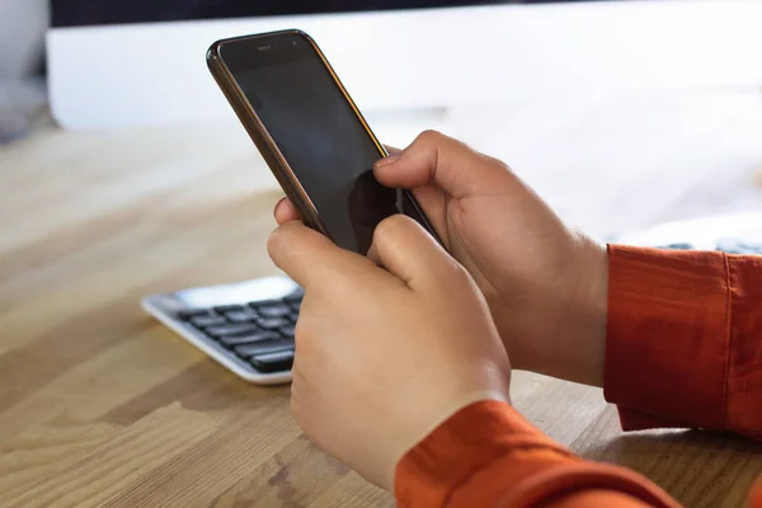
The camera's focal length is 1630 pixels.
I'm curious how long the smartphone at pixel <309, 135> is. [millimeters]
142
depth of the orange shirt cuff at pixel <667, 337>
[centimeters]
83
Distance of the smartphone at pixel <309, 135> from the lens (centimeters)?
83
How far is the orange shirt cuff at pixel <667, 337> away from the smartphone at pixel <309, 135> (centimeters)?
21
